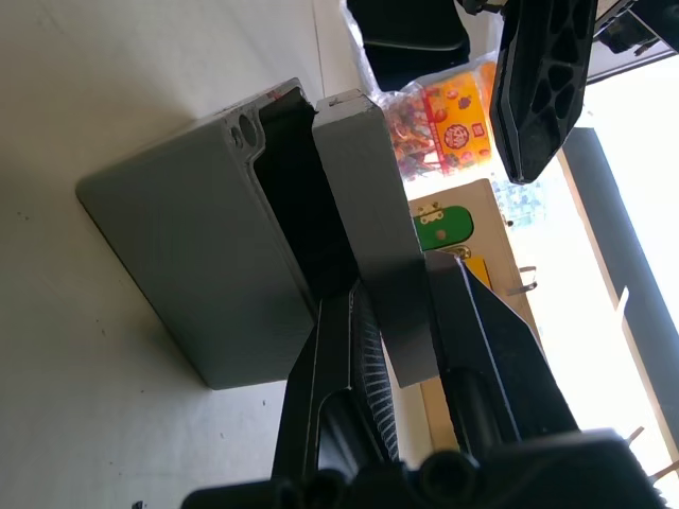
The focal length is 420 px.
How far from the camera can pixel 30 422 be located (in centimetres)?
7.0

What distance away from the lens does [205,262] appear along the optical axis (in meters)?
0.094

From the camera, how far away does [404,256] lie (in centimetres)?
8.8

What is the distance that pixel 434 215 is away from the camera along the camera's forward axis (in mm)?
477

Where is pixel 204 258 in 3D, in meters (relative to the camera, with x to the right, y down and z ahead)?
(-0.031, 0.002, 0.094)

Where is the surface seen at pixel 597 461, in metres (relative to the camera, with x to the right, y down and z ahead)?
(0.027, 0.022, 0.043)

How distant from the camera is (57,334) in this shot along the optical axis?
0.077m

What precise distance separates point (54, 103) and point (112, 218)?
0.027m

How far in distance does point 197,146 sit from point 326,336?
46 mm

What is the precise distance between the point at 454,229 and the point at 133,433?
16.62 inches

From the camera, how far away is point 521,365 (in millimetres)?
60

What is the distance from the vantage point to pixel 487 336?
6.5 centimetres

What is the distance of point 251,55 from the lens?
0.691 ft

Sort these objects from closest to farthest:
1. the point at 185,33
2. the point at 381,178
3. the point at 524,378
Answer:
the point at 524,378 → the point at 381,178 → the point at 185,33

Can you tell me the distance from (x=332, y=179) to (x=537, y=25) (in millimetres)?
101

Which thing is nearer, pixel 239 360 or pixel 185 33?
pixel 239 360

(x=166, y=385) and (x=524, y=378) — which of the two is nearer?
(x=524, y=378)

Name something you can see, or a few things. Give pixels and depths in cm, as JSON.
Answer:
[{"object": "box", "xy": [191, 244], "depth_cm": 9.2}]
